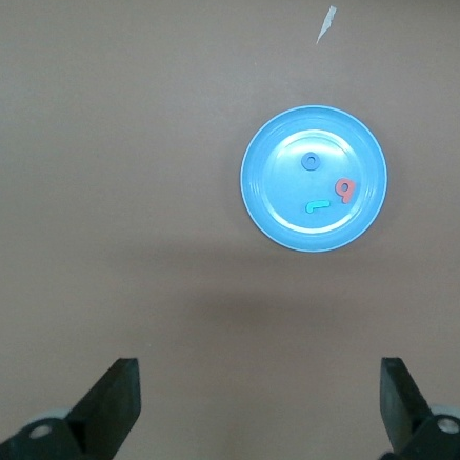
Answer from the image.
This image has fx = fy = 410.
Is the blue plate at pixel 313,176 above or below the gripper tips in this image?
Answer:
above
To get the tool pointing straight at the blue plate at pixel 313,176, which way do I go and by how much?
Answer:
4.5 centimetres right, then 7.6 centimetres up
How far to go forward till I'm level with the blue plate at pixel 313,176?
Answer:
41.4 centimetres
